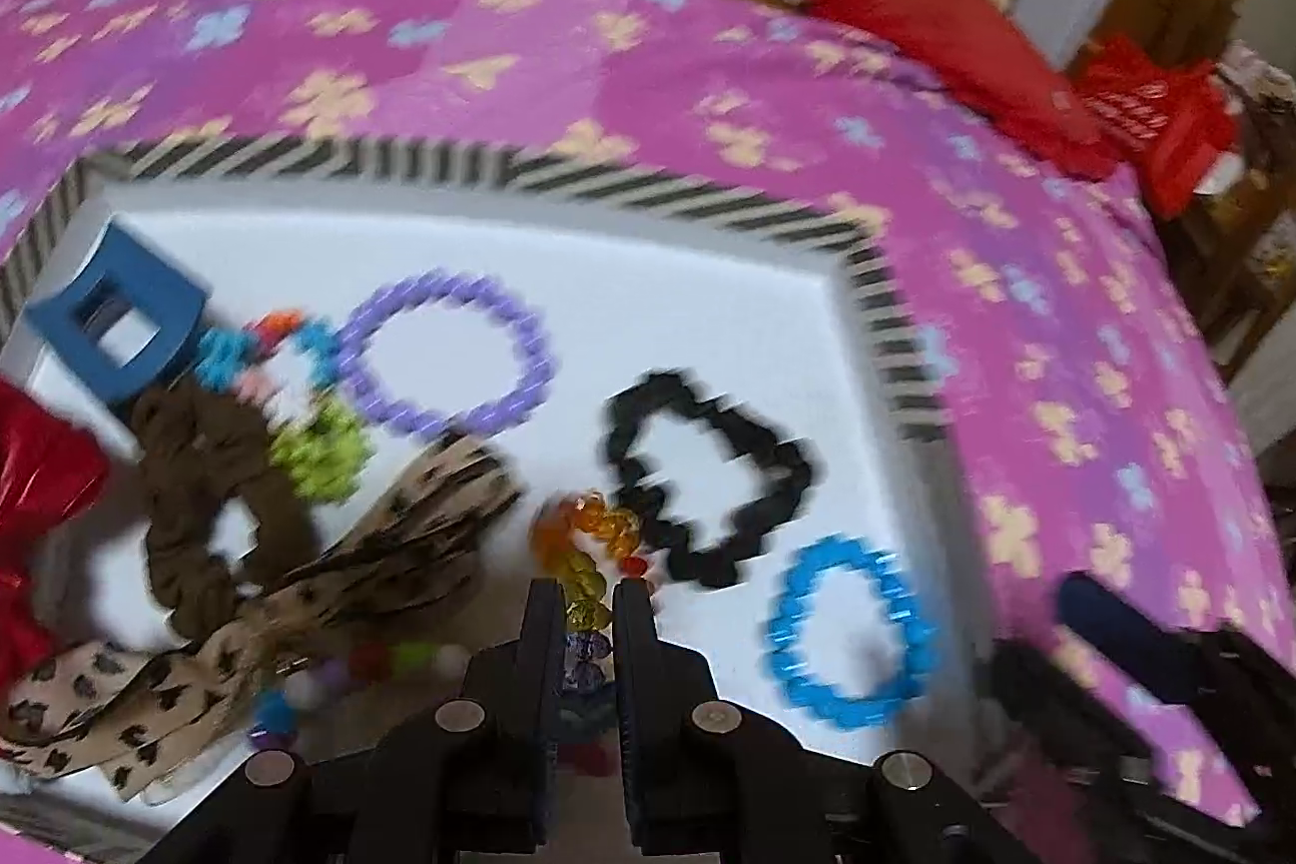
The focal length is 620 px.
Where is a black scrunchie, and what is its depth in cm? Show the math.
Location: (788, 474)
Edge pixels: (608, 434), (771, 532)
Apparent size = √((771 - 608)² + (532 - 434)²) = 190 px
Physical size ≈ 5.8 cm
Distance from the camera = focal length × physical size / apparent size = 620 × 5.8 / 190 = 18.9 cm
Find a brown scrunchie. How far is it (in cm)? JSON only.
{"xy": [203, 442], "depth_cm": 13.9}
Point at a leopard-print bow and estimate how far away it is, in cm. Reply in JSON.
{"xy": [126, 713], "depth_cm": 9.6}
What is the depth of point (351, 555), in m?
0.130
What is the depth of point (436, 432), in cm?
18.1
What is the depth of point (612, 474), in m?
0.185
